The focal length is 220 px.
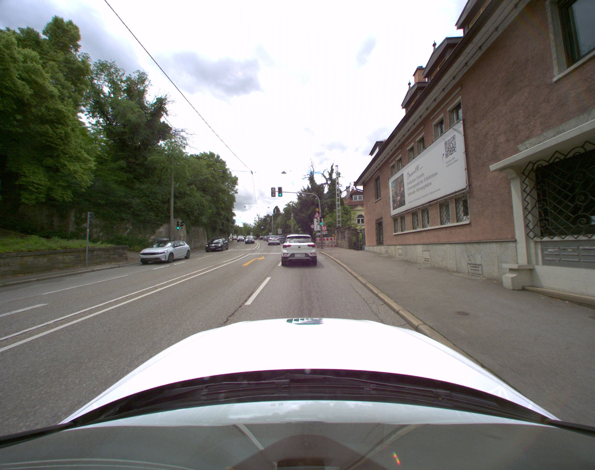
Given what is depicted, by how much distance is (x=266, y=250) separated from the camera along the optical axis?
919 inches

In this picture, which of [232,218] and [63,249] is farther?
[232,218]

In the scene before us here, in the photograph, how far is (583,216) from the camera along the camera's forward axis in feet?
12.7

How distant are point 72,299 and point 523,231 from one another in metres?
11.4

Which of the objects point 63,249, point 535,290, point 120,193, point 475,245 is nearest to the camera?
point 535,290

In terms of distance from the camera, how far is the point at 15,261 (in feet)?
13.3

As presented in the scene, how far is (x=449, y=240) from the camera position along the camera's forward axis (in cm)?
758

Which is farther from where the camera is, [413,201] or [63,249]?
[63,249]

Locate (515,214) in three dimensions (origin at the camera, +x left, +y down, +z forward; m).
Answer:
(-4.91, -0.44, 5.10)

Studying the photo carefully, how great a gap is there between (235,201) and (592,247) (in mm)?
58490

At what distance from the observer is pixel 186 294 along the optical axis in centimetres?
618

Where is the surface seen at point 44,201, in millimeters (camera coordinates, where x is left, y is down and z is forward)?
(14914, -1836, 12905)

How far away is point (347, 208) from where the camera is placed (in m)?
36.6

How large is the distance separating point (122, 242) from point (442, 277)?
23.4 metres

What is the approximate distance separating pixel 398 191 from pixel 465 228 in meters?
5.05

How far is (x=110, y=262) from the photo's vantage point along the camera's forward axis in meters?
13.9

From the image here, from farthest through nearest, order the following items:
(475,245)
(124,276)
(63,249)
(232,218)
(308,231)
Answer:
(232,218) → (308,231) → (63,249) → (124,276) → (475,245)

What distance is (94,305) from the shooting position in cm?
541

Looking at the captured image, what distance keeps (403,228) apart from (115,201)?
2302 cm

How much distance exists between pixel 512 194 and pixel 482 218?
110 cm

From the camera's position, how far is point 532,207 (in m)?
4.78

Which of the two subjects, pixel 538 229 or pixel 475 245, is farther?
pixel 475 245

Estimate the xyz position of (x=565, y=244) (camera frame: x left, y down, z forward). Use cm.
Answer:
(-500, 20, 422)
